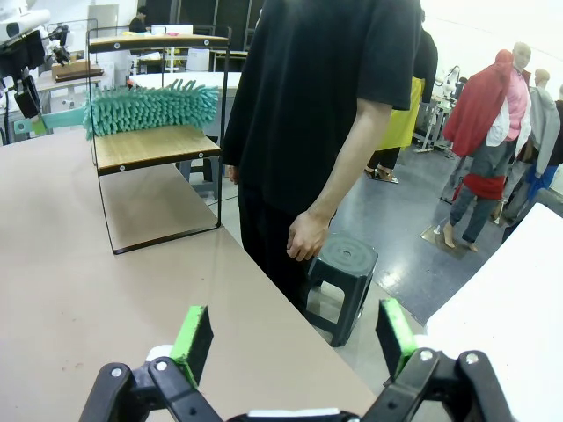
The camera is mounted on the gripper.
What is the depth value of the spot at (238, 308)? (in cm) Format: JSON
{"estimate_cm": 44.4}
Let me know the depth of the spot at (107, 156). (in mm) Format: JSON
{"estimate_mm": 437}
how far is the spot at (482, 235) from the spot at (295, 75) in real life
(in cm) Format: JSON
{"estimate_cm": 272.1}
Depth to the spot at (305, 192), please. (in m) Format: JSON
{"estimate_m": 0.702}
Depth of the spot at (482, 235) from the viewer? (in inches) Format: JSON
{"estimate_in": 99.9}
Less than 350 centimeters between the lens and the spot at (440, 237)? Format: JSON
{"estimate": true}
